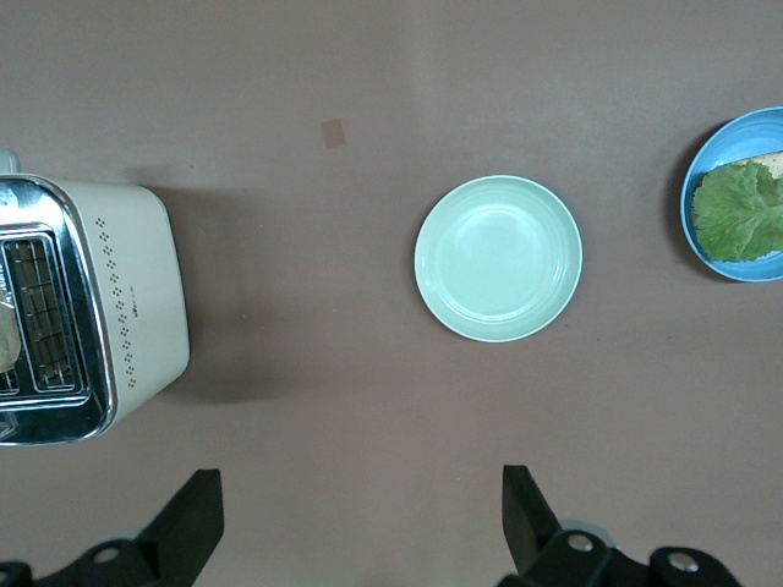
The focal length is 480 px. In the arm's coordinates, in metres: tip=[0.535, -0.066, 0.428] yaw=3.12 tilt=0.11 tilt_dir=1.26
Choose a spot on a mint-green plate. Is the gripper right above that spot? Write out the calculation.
Mint-green plate: at (498, 245)
Going straight down, the gripper lands at: (398, 280)
Error right in the image ≈ 0.123 m
Error up in the image ≈ 0.042 m
Image right, in the arm's axes = (cos(yaw), sin(yaw)) = (cos(3.12), sin(3.12)) = (-1.000, 0.022)
Image up, in the arm's axes = (-sin(yaw), cos(yaw)) = (-0.022, -1.000)
Move = error right × image right + error up × image up = 0.123 × (-1.000, 0.022) + 0.042 × (-0.022, -1.000) = (-0.124, -0.039) m
New position = tip + move = (0.535, -0.066) + (-0.124, -0.039) = (0.411, -0.105) m
Length of the move = √((-0.124)² + (-0.039)²) = 0.130 m
Lined up (within 0.02 m)? 0.130 ≥ 0.02, so no
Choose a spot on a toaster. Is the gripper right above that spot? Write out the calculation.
Toaster: at (91, 284)
Going straight down, the gripper lands at: (398, 280)
Error right in the image ≈ -0.267 m
Error up in the image ≈ 0.030 m
Image right, in the arm's axes = (cos(yaw), sin(yaw)) = (cos(3.12), sin(3.12)) = (-1.000, 0.022)
Image up, in the arm's axes = (-sin(yaw), cos(yaw)) = (-0.022, -1.000)
Move = error right × image right + error up × image up = -0.267 × (-1.000, 0.022) + 0.030 × (-0.022, -1.000) = (0.266, -0.036) m
New position = tip + move = (0.535, -0.066) + (0.266, -0.036) = (0.801, -0.102) m
Length of the move = √(0.266² + (-0.036)²) = 0.268 m
Lined up (within 0.02 m)? 0.268 ≥ 0.02, so no
